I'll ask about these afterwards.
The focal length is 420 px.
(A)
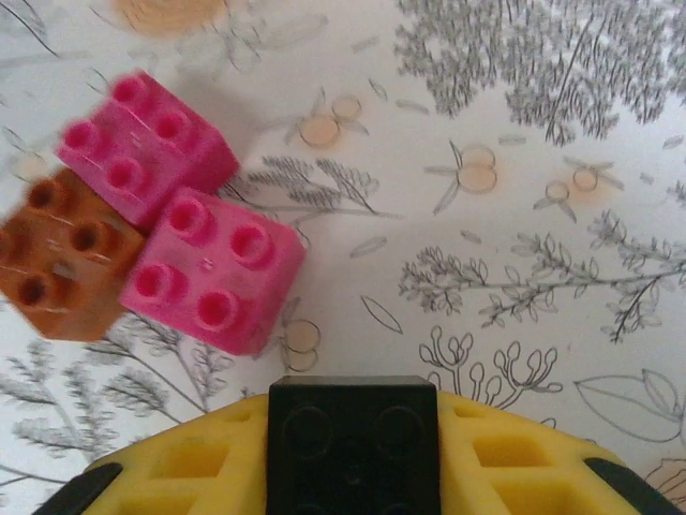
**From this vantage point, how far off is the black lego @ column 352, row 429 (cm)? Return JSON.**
{"value_cm": 7.7}

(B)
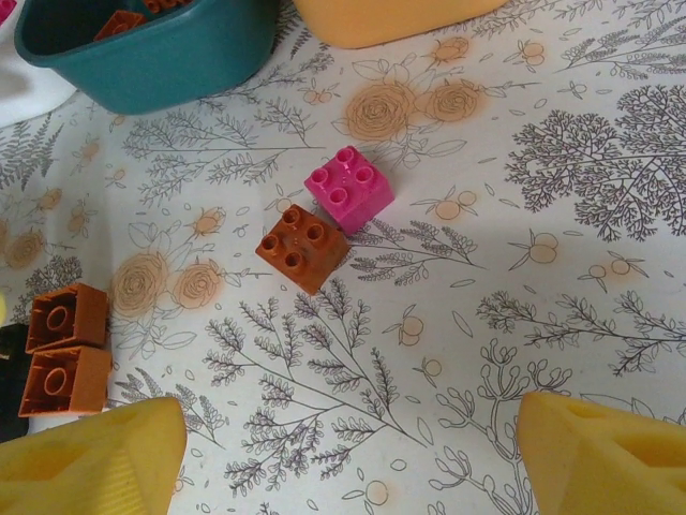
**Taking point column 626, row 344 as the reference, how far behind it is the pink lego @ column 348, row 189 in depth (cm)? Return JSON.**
{"value_cm": 4.0}

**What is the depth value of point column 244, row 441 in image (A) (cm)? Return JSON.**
{"value_cm": 7.3}

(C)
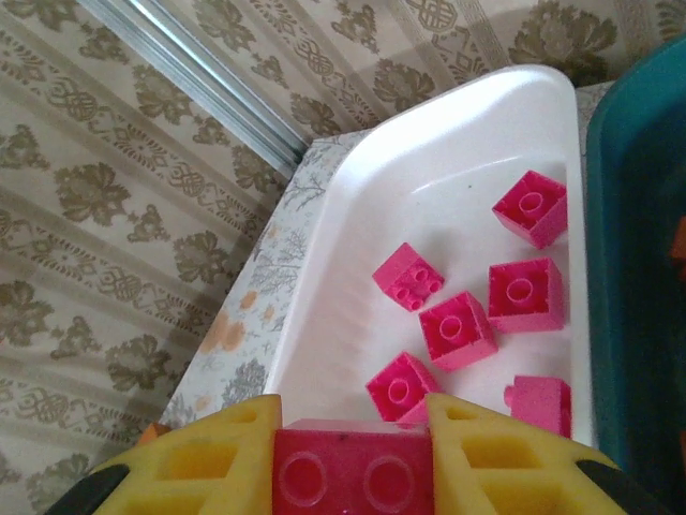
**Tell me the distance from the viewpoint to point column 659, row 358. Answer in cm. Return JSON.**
{"value_cm": 16.4}

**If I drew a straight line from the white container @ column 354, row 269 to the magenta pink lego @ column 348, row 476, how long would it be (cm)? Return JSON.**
{"value_cm": 22.3}

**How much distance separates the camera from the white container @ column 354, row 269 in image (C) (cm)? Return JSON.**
{"value_cm": 29.4}

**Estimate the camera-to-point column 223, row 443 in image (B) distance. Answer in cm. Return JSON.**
{"value_cm": 19.3}

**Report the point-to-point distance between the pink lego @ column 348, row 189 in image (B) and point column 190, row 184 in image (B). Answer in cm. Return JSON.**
{"value_cm": 11.6}

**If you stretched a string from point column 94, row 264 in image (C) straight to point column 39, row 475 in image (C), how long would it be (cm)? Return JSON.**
{"value_cm": 22.3}

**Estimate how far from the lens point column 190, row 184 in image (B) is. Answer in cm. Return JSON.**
{"value_cm": 26.2}

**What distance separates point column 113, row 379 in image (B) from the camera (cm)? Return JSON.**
{"value_cm": 22.3}

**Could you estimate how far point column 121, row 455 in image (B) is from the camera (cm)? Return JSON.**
{"value_cm": 7.0}

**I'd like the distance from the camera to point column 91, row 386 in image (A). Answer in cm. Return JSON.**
{"value_cm": 11.0}

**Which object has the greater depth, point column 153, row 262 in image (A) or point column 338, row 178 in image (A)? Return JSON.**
{"value": "point column 338, row 178 in image (A)"}

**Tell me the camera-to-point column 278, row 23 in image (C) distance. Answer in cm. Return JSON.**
{"value_cm": 38.3}

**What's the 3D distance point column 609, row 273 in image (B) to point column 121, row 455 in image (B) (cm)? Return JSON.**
{"value_cm": 18.4}

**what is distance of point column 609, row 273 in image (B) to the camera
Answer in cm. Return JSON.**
{"value_cm": 17.5}

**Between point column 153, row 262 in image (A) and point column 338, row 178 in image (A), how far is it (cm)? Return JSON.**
{"value_cm": 5.5}

